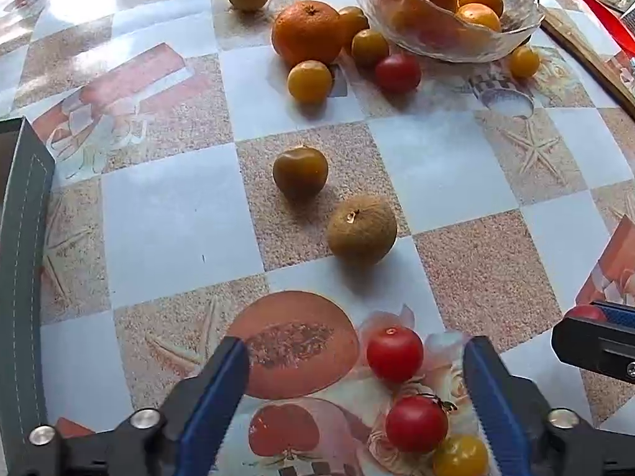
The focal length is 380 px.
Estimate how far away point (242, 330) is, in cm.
14.0
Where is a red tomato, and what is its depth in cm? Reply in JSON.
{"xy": [396, 351], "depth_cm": 13.6}
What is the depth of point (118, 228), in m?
0.14
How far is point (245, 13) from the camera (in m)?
0.20
